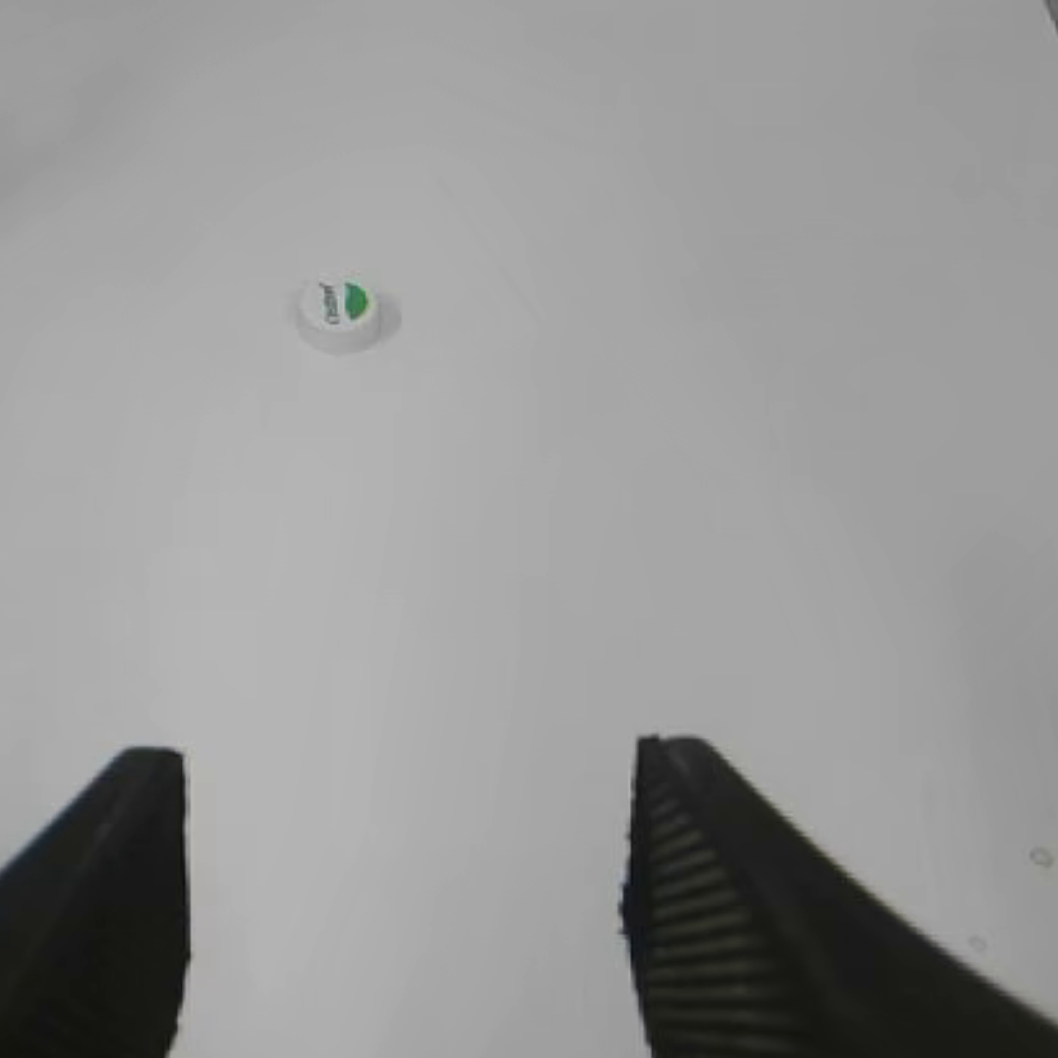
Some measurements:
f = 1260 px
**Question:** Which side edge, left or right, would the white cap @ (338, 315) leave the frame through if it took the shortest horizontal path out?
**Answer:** left

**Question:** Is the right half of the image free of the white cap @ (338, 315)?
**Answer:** yes

